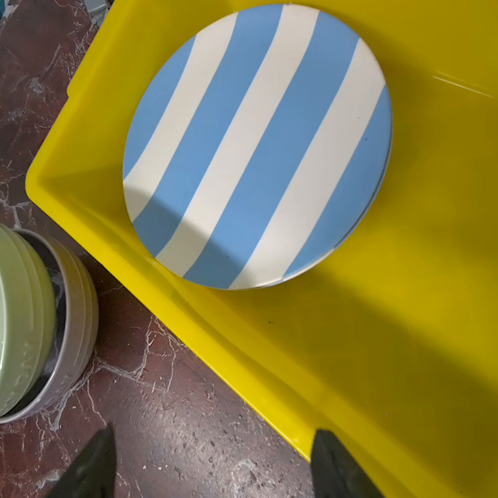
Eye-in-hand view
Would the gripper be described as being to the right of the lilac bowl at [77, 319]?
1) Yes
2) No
1
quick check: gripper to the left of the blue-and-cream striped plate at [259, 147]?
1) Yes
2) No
1
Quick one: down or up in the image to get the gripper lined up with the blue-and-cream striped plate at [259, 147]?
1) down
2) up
2
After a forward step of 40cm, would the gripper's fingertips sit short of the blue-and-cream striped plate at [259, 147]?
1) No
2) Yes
1
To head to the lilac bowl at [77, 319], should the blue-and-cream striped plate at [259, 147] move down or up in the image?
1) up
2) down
2
